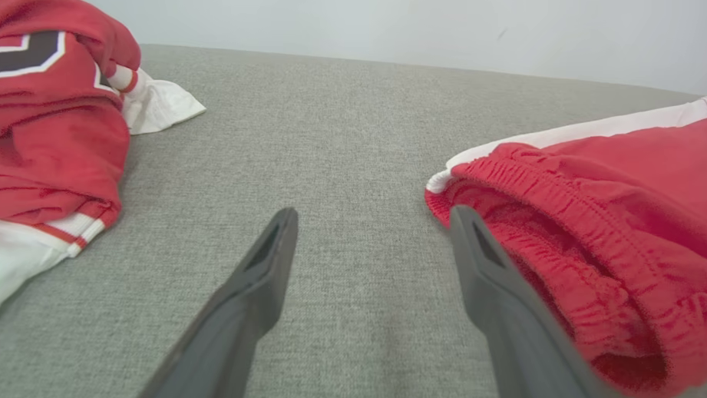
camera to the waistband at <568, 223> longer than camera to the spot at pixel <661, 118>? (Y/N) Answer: N
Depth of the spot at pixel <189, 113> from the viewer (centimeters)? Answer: Estimated at 25.6 cm.
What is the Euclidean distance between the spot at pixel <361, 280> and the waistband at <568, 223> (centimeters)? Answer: About 9.2 cm apart.
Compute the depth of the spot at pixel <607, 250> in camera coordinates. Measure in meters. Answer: Close to 0.134 m.
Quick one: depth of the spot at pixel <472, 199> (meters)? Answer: Estimated at 0.192 m.
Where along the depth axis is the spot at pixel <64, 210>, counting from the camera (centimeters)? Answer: Around 16.5 cm.
